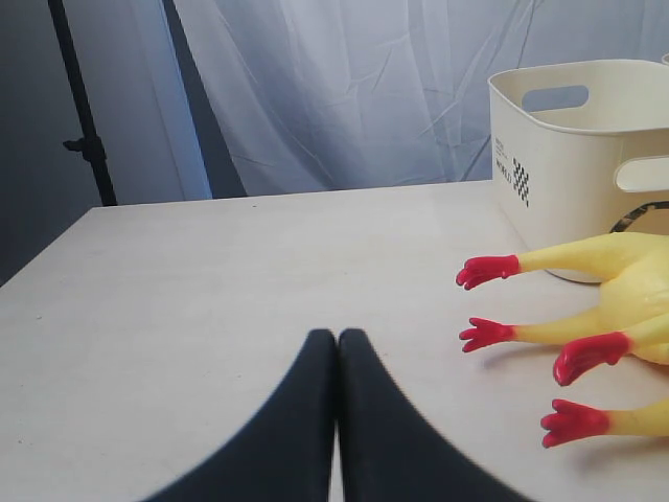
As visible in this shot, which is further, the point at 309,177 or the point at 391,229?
the point at 309,177

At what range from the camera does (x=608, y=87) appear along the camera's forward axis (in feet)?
1.918

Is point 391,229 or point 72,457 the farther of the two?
point 391,229

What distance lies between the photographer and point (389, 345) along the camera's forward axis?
41.1cm

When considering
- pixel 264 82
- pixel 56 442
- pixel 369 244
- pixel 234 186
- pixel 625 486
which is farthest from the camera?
pixel 234 186

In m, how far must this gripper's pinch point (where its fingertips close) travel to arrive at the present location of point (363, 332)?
0.317

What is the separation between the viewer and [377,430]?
0.076 meters

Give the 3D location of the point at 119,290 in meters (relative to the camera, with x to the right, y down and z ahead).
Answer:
(-0.220, 0.064, 0.533)

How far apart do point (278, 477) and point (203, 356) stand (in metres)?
0.385

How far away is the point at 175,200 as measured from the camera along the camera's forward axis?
116.6 centimetres

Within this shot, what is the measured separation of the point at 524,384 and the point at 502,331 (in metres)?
0.038

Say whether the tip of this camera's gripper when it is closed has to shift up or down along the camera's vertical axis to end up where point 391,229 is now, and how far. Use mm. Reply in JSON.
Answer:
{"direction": "up", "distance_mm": 30}

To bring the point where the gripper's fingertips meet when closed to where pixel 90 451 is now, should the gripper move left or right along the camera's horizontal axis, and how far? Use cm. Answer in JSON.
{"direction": "left", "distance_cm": 16.6}

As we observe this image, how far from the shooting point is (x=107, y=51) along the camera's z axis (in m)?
0.992

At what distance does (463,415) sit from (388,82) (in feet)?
1.850

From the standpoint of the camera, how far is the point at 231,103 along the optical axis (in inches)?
36.34

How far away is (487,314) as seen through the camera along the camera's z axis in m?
0.432

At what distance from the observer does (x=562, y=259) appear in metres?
0.358

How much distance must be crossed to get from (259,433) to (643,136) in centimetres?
39.2

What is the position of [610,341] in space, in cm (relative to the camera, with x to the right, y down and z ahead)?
(14.5, 5.9, 27.2)

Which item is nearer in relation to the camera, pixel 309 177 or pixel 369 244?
pixel 369 244

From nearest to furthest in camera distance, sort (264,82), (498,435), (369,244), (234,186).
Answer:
(498,435) → (369,244) → (264,82) → (234,186)

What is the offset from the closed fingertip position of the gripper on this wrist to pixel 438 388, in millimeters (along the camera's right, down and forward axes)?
(73, 82, 247)

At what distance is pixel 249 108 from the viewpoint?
0.917m

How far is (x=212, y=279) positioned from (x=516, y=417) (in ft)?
1.047

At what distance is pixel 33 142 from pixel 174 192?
0.296 m

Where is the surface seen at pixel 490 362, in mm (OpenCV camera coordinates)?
(117, 100, 383)
